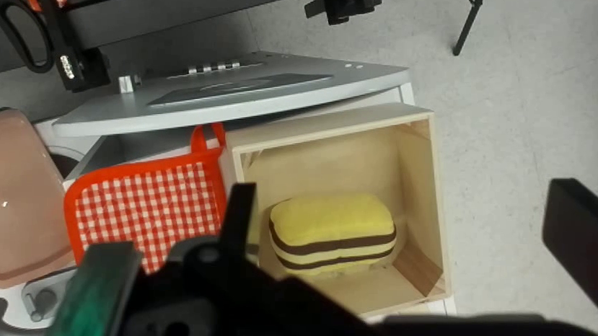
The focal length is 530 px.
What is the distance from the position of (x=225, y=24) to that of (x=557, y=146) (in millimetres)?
924

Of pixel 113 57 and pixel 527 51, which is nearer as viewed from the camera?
pixel 113 57

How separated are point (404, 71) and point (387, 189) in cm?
9.1

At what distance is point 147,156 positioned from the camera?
0.371 m

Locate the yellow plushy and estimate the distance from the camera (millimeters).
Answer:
[332, 224], 351 millimeters

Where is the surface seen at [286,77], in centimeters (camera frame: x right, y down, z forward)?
(-1.0, -7.4, 42.7)

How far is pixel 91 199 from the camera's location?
0.360m

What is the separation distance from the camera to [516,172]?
4.577 ft

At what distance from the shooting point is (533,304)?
4.946ft

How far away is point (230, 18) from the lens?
115.0 cm

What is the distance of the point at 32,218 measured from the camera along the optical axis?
722 mm

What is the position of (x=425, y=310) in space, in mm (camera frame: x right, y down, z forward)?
(104, 116, 437)

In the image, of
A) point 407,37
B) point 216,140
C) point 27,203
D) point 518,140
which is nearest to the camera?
point 216,140

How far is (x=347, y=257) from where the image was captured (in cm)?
35.7

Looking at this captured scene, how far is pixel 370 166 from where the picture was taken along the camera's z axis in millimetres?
397

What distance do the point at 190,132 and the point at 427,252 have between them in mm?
203

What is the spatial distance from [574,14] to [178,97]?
4.192ft

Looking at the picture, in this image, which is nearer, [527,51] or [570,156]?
[527,51]

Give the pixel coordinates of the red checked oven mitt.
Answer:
(157, 204)
